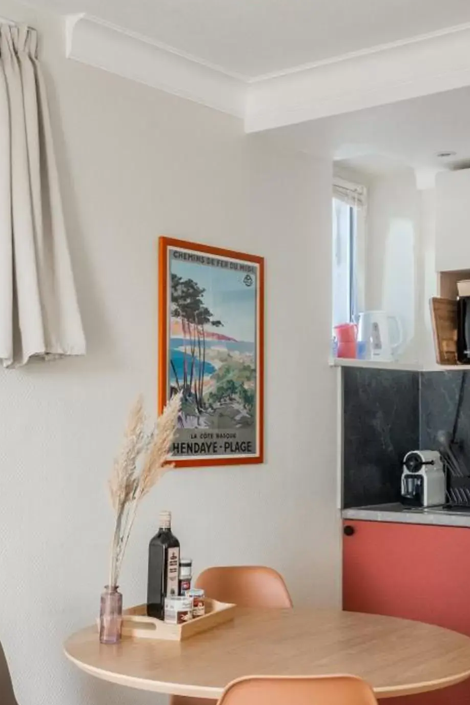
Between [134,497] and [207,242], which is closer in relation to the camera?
[134,497]

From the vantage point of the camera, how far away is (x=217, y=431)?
3752 millimetres

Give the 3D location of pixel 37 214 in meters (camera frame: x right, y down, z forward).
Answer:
(-0.54, -0.37, 3.04)

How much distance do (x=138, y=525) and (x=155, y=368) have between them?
52cm

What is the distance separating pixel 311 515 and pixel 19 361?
1.61 meters

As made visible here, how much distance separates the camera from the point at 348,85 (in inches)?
146

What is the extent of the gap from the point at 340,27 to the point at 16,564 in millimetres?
1863

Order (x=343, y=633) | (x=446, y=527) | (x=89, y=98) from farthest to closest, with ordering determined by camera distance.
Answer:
1. (x=446, y=527)
2. (x=89, y=98)
3. (x=343, y=633)

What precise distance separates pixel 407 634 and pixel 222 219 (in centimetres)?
177

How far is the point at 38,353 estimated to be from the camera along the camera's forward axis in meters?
3.00

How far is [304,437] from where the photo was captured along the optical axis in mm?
4178

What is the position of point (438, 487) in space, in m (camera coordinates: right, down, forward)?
(0.87, 0.57, 4.49)

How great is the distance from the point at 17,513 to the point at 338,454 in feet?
5.43

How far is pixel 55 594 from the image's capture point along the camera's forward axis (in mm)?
3144

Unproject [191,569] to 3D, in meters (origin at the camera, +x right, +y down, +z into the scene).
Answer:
(-0.14, 0.69, 3.32)

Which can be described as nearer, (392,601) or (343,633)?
(343,633)

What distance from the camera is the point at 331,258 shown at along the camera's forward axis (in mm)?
4353

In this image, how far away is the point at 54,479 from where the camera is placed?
10.4ft

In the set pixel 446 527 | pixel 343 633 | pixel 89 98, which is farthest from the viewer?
pixel 446 527

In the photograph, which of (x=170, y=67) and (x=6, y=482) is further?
(x=170, y=67)

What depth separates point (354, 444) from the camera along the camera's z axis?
4417 millimetres

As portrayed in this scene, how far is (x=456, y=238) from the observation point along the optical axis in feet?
14.4

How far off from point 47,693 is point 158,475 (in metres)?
0.82
